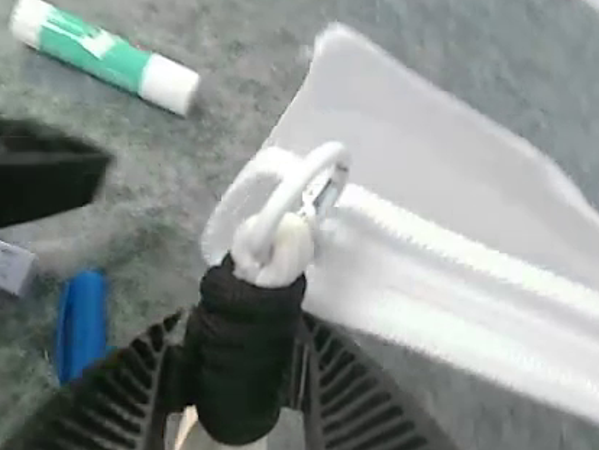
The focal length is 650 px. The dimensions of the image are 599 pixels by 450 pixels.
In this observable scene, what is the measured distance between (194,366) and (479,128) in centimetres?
29.8

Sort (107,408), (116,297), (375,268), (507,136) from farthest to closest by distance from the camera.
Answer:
(507,136) > (116,297) > (375,268) > (107,408)

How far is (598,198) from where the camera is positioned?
1.268 feet

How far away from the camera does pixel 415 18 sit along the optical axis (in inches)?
16.05

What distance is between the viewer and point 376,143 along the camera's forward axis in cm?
34.5

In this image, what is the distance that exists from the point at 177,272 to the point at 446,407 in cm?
13.0

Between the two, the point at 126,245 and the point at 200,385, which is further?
the point at 126,245

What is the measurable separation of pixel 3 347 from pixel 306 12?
24.5 cm

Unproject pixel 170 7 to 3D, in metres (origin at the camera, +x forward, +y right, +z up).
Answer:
(0.346, -0.070, 0.117)

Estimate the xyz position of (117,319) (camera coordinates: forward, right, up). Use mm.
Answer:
(260, -73, -38)

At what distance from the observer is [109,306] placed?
0.859ft

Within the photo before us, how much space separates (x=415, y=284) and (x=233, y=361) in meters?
0.056

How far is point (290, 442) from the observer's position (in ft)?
0.826

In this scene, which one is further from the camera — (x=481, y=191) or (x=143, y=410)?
(x=481, y=191)

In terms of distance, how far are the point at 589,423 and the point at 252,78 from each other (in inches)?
9.18

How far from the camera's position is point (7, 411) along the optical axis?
232mm

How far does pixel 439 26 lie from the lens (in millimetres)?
412

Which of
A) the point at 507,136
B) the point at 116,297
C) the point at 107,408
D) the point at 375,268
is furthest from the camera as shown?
the point at 507,136

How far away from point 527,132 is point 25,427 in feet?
1.180

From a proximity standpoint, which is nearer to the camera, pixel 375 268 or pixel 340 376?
pixel 340 376

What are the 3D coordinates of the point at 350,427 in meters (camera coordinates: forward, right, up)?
(0.098, 0.008, -0.030)

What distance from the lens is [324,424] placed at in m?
0.098

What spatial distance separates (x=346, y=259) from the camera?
0.152m
